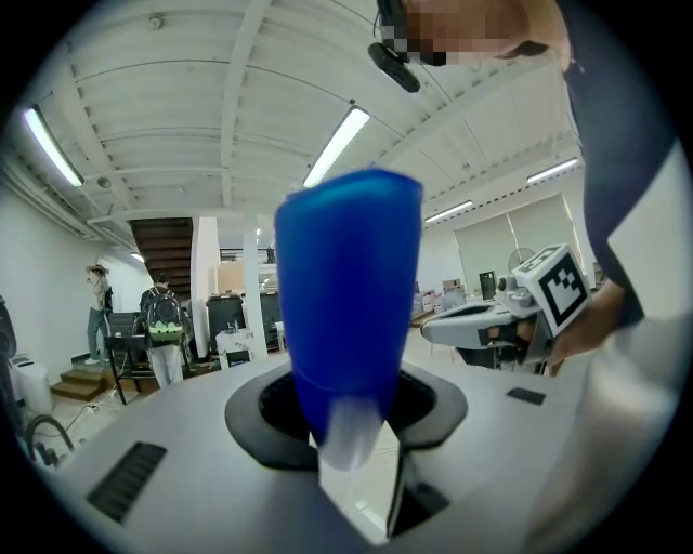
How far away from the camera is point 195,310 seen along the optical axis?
74.32 inches

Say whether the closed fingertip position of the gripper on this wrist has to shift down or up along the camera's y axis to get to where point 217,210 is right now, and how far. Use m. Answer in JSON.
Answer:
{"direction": "up", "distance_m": 1.011}

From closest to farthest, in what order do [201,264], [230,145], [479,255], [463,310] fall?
[463,310] < [230,145] < [201,264] < [479,255]

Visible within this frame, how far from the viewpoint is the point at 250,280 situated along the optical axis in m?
2.267

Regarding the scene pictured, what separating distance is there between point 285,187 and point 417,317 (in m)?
4.315

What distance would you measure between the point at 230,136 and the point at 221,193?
3.845 ft

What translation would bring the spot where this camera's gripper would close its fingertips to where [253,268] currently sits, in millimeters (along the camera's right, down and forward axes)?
(-1399, -99, 2218)

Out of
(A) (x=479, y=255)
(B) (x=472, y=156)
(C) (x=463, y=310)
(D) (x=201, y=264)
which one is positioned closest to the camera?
(C) (x=463, y=310)

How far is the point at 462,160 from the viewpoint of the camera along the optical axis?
1947 millimetres

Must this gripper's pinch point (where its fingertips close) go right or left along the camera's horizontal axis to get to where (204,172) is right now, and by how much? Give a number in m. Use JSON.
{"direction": "left", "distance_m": 1.828}

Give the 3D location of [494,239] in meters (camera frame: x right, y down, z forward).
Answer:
(4.215, -0.908, 3.595)

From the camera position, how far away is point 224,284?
3.483m

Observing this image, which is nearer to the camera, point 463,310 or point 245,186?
point 463,310

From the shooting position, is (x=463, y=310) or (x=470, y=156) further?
(x=470, y=156)

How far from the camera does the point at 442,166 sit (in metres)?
2.120

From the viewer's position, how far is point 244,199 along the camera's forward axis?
234.5 centimetres

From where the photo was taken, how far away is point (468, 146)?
5.396 ft

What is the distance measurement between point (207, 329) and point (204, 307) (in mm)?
369

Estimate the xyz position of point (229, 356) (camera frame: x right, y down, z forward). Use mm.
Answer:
(-1364, 1006, 1570)

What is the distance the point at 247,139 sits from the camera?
1.306 metres

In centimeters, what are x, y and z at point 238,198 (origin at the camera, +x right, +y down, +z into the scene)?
(-174.0, -121.2, 228.8)

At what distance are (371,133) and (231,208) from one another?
2303mm

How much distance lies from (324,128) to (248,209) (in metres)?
1.751

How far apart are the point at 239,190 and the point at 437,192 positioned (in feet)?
12.024

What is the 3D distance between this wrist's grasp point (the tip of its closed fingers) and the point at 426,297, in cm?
517.8

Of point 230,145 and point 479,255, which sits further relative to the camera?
point 479,255

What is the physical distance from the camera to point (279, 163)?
1810mm
